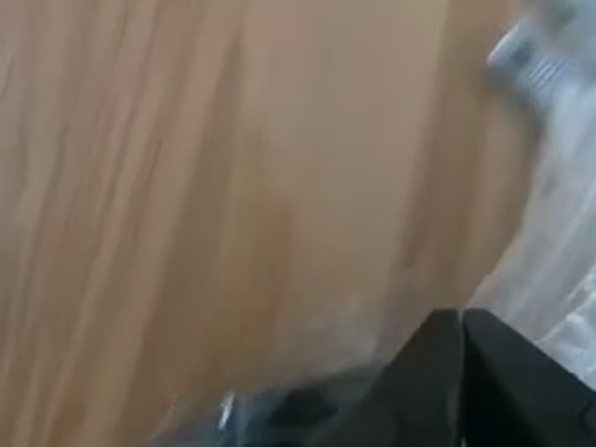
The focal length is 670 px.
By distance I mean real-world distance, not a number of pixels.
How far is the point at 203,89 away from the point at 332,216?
3.7 cm

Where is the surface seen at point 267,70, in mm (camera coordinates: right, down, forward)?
(-6, -32, 143)

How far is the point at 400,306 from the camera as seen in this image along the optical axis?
5.84 inches

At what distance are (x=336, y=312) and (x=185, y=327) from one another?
31mm

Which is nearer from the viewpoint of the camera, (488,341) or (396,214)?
(488,341)

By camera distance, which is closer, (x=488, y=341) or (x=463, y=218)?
(x=488, y=341)

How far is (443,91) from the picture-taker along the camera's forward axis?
153 millimetres

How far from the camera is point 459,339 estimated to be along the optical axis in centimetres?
8.9

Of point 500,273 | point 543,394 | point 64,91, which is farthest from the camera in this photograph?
point 500,273

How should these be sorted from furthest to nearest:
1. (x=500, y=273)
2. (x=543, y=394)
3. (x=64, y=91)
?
(x=500, y=273), (x=64, y=91), (x=543, y=394)

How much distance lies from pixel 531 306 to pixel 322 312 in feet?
0.161

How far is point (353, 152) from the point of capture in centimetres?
14.7

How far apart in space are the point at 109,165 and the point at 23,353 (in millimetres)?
37

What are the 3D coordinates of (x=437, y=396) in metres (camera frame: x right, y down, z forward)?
(0.015, 0.019, 0.072)

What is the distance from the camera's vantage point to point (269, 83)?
0.142 metres

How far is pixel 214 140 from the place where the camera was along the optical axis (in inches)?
5.47

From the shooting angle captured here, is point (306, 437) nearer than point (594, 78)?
Yes

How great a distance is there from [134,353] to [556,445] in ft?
0.302

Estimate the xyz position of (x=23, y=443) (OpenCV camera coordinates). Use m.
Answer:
(-0.048, 0.040, 0.128)

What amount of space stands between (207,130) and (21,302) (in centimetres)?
4.7

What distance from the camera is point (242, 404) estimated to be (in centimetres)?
13.7

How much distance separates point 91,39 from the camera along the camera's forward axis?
5.27 inches

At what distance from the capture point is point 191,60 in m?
0.139
